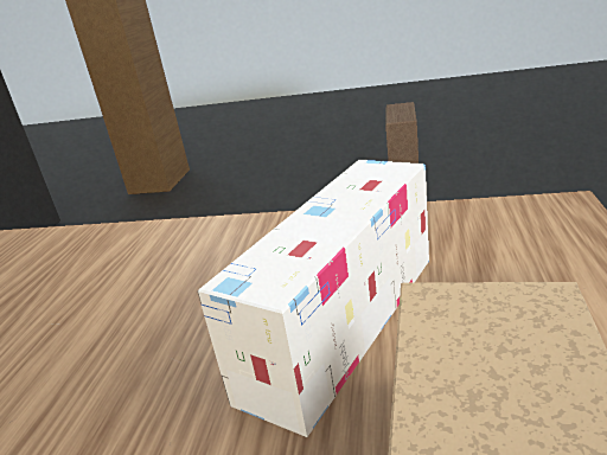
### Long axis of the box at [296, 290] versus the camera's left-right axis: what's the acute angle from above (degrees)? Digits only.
58

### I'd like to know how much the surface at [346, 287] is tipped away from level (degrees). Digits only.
90

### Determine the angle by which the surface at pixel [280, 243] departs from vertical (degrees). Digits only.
90

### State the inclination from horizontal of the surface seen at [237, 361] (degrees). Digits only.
90

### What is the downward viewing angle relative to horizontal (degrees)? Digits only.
27

